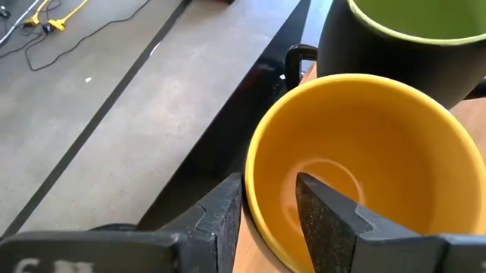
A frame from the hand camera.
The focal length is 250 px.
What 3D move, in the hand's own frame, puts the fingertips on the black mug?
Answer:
Right by 73mm; up by 60mm; forward by 34mm.
